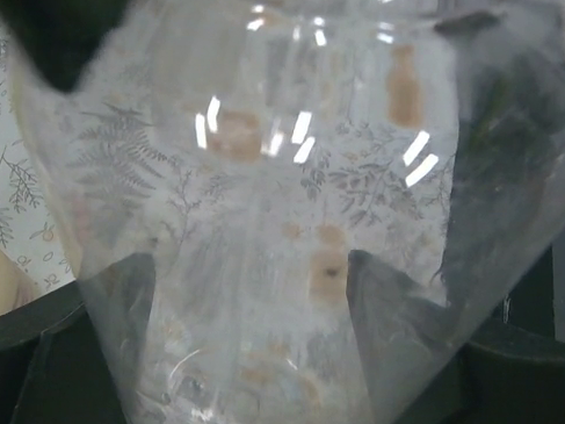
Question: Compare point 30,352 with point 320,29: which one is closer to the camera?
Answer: Point 30,352.

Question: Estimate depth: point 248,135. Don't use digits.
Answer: Forty-one centimetres.

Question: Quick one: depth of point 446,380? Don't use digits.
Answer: Seven centimetres.

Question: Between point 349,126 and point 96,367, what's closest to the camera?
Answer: Point 96,367.

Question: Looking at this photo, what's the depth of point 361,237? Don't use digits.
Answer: Forty-one centimetres.

